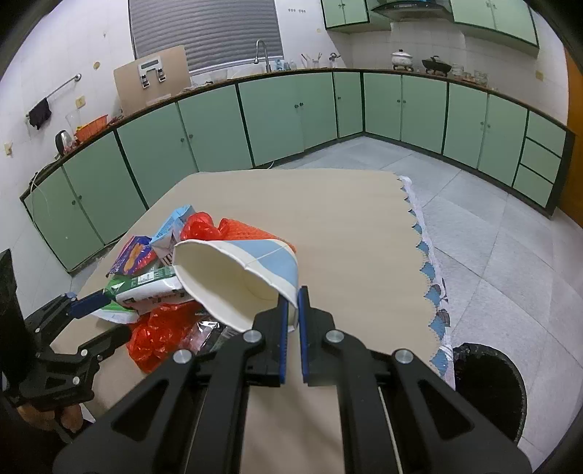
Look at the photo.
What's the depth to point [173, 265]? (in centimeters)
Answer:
12.8 cm
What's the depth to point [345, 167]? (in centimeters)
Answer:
161.9 cm
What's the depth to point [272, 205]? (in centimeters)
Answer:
37.7 cm
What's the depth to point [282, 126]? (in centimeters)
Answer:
162.7 cm
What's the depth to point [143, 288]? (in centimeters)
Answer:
16.8 cm
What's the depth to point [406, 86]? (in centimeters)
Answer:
147.5 cm
